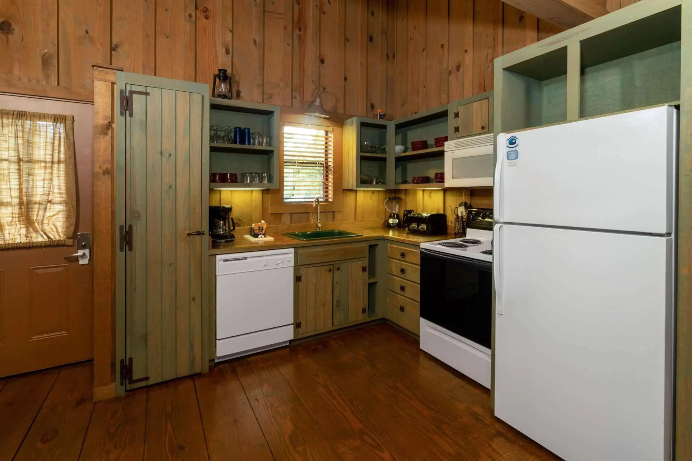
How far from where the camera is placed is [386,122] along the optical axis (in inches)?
160

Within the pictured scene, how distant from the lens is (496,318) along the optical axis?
217 cm

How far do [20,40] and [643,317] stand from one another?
13.7 ft

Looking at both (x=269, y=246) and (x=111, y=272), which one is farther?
(x=269, y=246)

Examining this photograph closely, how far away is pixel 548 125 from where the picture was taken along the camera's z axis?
1855 millimetres

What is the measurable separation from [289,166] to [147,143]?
153 cm

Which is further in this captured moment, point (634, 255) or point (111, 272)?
point (111, 272)

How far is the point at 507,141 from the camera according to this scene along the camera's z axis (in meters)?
2.04

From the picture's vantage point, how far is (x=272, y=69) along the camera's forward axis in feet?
12.2

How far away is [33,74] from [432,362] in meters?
3.73

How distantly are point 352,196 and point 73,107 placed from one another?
2.63 m

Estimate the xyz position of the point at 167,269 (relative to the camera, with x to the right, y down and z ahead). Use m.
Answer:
(-1.25, 0.27, 2.57)

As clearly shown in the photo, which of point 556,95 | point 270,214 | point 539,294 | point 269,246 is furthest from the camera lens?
point 270,214

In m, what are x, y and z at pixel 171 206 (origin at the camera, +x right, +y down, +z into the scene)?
(-1.21, -0.16, 2.54)

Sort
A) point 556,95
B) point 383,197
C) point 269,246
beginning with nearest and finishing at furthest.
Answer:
point 556,95
point 269,246
point 383,197

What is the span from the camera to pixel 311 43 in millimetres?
3926

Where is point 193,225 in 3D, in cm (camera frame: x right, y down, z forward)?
(-110, -4, 264)

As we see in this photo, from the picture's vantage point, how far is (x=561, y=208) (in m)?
1.79

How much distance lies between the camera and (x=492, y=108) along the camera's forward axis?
298cm

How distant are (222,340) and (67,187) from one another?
165 centimetres

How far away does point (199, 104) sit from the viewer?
2596 mm

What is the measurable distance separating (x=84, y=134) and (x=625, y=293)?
3614 millimetres
